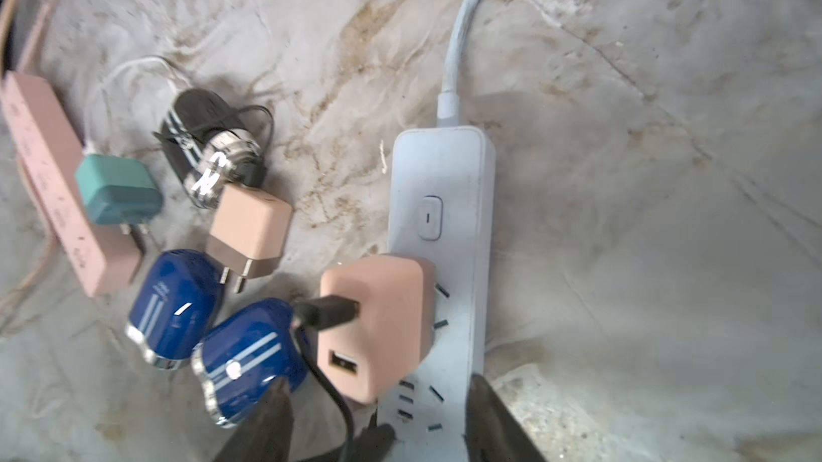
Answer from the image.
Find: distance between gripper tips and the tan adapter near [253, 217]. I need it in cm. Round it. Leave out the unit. 13
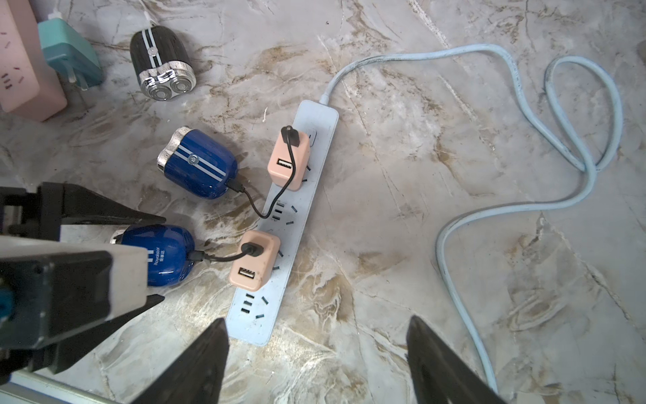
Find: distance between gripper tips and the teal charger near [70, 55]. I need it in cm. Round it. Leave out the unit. 34
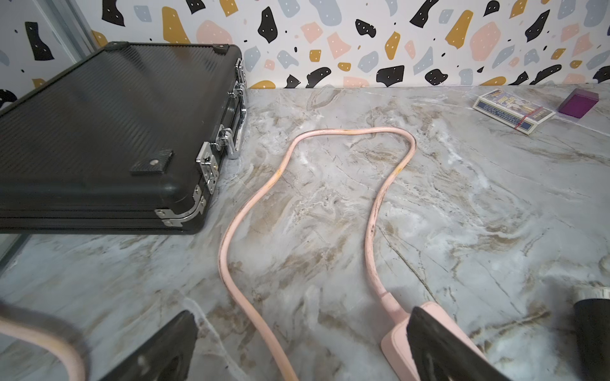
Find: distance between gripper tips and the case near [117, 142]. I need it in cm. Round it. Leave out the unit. 20
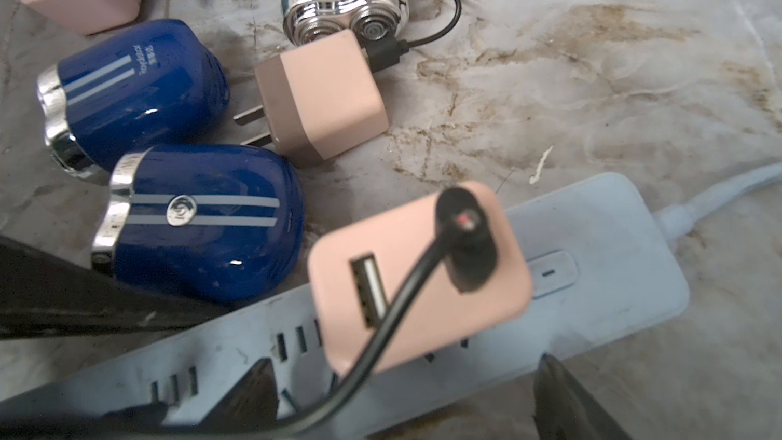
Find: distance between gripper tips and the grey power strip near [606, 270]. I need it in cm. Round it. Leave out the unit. 6
